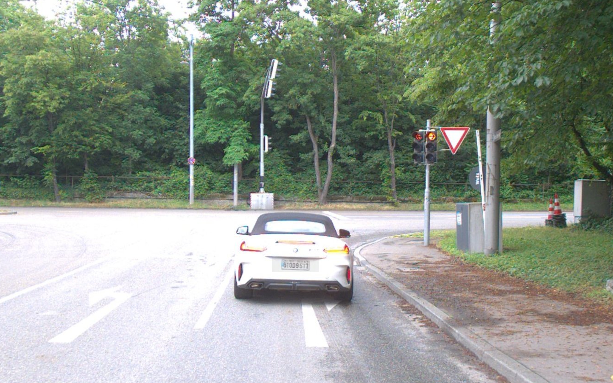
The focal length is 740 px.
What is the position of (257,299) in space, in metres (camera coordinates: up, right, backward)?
(-1.58, -0.75, -11.35)

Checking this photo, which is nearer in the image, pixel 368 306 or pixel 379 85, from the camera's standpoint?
pixel 368 306

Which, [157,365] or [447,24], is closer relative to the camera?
[157,365]

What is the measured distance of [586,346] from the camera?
7345 mm

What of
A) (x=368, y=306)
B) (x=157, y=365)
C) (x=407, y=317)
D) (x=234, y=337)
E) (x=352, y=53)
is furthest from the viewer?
(x=352, y=53)

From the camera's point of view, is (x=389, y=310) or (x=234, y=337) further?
(x=389, y=310)

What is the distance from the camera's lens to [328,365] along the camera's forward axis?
272 inches

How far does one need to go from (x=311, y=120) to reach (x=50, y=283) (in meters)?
42.0

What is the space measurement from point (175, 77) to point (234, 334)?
44.1m

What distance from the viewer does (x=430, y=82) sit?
22784 millimetres

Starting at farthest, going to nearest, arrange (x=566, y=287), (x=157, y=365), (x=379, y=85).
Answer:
(x=379, y=85) > (x=566, y=287) > (x=157, y=365)

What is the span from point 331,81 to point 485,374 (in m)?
40.6

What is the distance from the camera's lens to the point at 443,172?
48.2 m

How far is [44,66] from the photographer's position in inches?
1637

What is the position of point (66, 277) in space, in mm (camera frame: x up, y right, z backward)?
(-1486, -4327, -13389)

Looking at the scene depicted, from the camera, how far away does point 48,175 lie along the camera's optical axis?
45237 millimetres

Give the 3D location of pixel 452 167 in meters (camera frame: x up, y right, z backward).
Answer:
(1.50, 9.48, -48.24)

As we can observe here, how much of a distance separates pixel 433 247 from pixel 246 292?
10305 millimetres

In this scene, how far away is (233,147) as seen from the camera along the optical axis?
4616 cm

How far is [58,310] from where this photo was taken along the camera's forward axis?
9.89 metres

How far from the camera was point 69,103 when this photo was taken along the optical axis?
1679 inches

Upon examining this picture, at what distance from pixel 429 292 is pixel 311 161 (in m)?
35.6

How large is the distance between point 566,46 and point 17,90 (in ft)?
124
